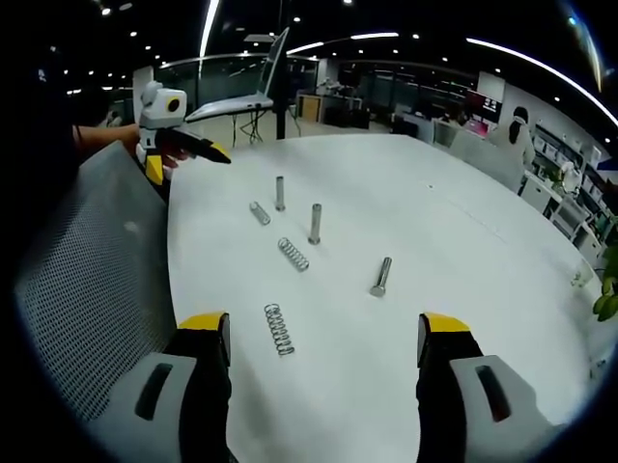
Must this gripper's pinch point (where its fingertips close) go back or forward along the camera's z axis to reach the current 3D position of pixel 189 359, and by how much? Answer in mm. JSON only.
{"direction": "back", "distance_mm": 79}

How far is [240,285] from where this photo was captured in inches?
8.61

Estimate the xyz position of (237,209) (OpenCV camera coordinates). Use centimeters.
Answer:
(-13.7, -3.5, 33.6)

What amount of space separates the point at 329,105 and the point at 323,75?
3.584ft

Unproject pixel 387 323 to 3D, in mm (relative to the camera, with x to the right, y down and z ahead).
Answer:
(75, 99, 192)

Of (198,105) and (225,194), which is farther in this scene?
(198,105)

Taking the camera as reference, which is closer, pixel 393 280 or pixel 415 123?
pixel 393 280

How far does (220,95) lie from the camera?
4.06 m

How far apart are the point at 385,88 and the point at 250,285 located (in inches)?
225.16

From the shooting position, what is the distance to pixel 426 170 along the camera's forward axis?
1.957 ft

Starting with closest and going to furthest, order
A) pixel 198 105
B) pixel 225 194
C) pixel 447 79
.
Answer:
pixel 225 194 < pixel 447 79 < pixel 198 105

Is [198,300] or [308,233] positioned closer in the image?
[198,300]

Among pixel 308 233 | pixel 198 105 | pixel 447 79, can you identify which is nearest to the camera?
pixel 308 233

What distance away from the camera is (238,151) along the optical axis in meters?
0.59

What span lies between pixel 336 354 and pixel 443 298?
15.5 cm

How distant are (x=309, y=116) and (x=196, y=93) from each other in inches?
126.83

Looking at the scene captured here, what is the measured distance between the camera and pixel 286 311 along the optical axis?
0.20 meters

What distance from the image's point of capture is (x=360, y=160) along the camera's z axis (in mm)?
579

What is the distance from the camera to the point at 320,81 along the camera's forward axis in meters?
4.66

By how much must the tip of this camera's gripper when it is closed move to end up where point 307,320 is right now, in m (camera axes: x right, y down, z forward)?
(-0.013, 0.030, 0.067)

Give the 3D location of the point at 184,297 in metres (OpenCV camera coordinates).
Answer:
(-0.153, 0.078, 0.194)

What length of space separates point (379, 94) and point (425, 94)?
1239mm

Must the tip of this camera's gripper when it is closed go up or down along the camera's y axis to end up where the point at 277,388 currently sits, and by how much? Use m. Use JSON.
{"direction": "down", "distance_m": 0.074}

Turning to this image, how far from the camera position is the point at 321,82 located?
183.55 inches

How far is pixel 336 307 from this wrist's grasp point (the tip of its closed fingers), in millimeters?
86

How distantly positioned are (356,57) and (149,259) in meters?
6.37

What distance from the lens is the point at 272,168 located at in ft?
1.59
